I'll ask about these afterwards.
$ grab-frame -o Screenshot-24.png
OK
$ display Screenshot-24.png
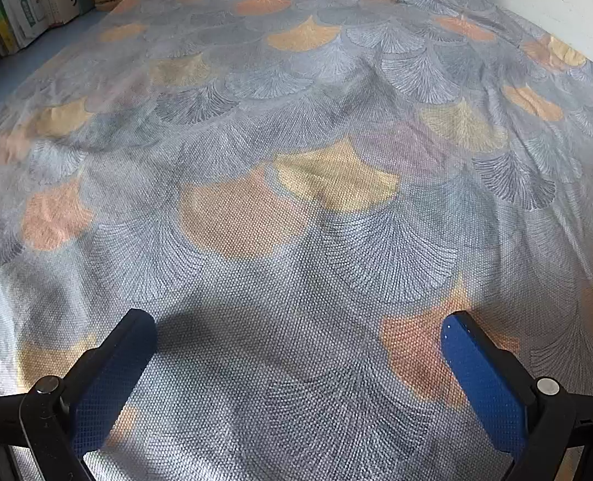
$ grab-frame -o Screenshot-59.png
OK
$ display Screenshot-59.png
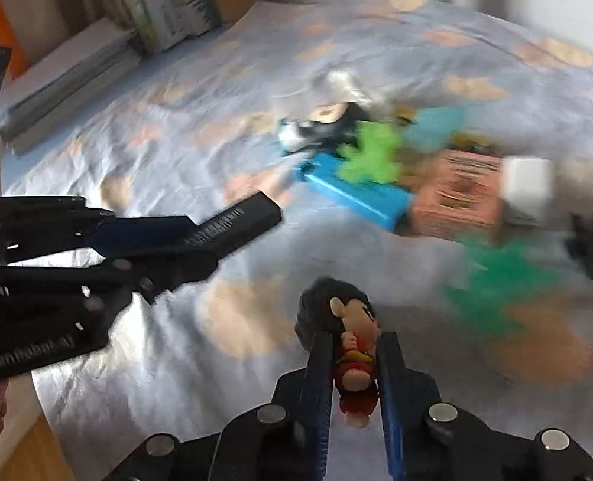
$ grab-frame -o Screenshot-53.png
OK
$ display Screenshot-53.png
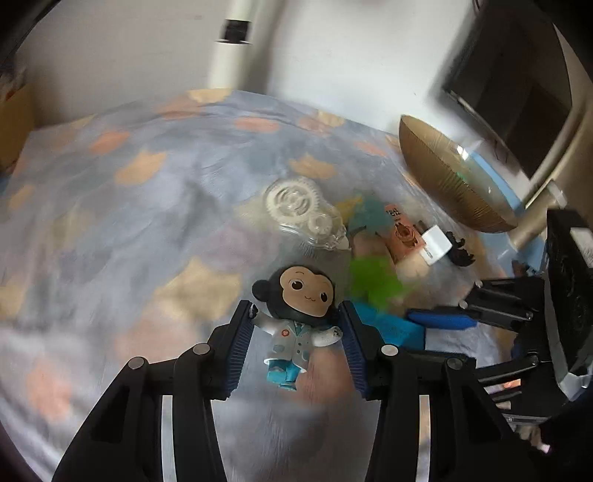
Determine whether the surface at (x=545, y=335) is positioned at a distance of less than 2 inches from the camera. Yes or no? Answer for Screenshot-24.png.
no

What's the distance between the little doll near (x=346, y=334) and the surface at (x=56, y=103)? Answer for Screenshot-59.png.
25.0 inches

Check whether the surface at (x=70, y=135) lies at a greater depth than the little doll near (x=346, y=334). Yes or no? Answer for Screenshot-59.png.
yes

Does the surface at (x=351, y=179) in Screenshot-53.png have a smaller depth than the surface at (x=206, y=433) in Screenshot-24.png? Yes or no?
no

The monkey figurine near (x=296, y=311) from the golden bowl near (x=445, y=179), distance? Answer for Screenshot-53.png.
9.3 inches

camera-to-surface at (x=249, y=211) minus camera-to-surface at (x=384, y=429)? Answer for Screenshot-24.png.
1.7 inches

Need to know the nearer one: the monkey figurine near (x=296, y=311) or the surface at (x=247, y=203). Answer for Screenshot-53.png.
the monkey figurine near (x=296, y=311)

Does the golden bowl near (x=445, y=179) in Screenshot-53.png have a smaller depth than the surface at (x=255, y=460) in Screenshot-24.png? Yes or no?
no

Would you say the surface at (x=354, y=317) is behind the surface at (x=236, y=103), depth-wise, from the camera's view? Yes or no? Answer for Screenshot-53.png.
no

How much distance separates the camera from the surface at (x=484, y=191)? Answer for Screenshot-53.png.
12.9 inches

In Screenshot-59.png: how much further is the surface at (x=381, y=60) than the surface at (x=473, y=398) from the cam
7.3 inches

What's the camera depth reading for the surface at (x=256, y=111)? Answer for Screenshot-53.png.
9.6 inches

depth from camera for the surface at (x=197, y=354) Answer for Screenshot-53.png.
2.6 inches

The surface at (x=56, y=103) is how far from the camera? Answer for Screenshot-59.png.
19.5 inches

